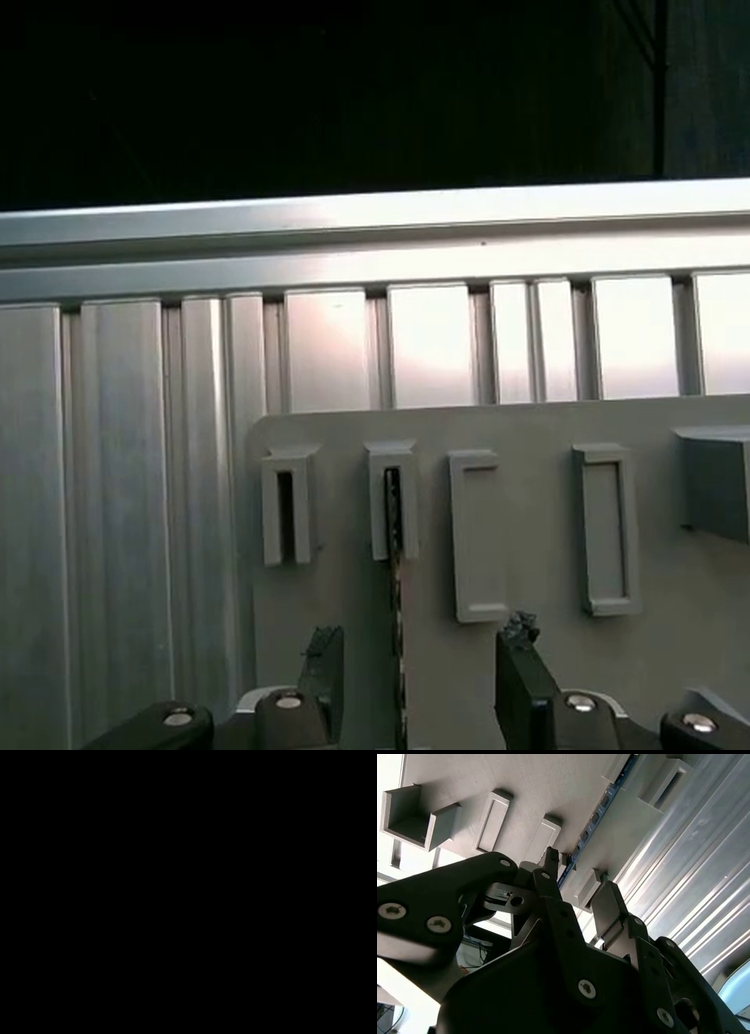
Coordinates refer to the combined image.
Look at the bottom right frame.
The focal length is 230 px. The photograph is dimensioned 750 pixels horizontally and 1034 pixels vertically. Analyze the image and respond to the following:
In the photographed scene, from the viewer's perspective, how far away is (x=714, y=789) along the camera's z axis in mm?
194

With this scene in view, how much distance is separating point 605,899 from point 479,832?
0.407 ft

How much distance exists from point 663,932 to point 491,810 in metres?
0.231

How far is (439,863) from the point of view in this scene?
238 mm

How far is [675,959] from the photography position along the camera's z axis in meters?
0.112

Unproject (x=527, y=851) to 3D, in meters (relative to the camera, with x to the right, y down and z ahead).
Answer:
(-0.033, -0.038, 0.215)

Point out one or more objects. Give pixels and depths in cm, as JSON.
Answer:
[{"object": "ram", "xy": [595, 815], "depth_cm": 19.4}]

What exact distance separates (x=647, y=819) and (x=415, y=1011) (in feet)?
0.674

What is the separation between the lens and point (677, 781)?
166 millimetres

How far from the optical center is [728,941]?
0.918 ft

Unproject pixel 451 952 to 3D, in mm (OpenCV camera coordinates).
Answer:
(-32, 17, 66)

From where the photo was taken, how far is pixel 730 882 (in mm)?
239

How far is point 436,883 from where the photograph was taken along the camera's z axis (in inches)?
3.12

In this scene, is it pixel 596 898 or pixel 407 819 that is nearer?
pixel 596 898

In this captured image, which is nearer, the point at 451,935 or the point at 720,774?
the point at 451,935

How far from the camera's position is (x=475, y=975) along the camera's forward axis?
0.063 meters

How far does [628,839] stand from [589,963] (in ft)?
0.539

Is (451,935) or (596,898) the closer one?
(451,935)
